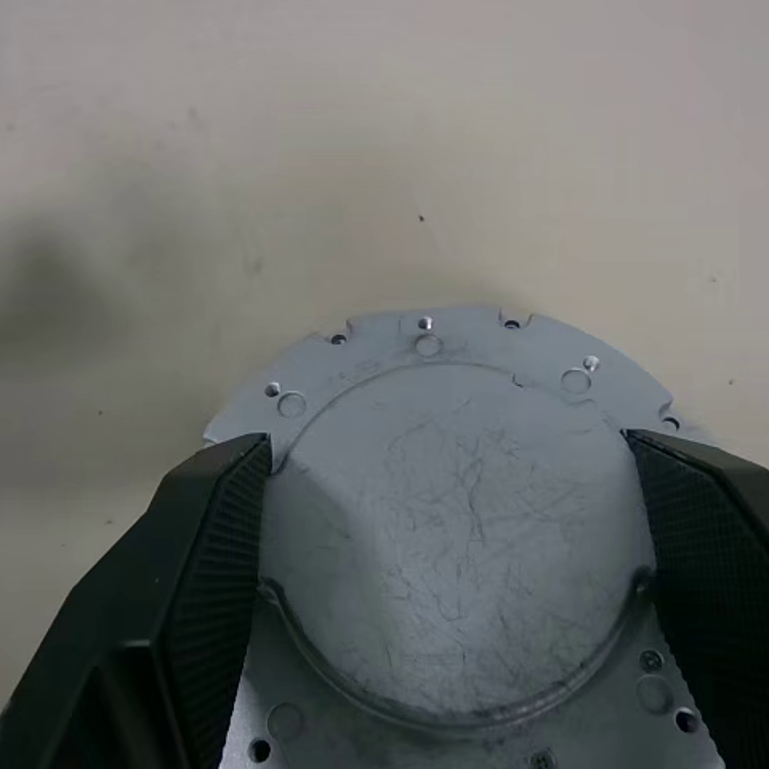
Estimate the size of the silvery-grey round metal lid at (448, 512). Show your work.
Real span ≈ 6.7 cm
Edges: (272, 584), (676, 421)
Apparent span = √((676 - 272)² + (584 - 421)²) = 436 px
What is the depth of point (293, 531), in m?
0.091
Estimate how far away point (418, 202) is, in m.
0.173
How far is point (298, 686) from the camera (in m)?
0.081
